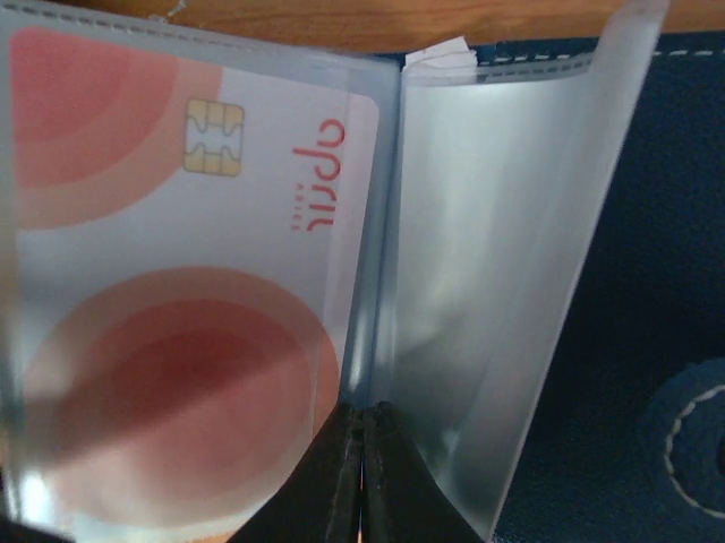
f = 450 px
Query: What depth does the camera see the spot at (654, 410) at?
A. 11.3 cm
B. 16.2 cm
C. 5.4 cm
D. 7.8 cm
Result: D
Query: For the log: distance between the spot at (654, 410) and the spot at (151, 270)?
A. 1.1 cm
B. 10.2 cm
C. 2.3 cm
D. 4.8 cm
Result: B
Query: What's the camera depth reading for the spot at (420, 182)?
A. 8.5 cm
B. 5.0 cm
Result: A
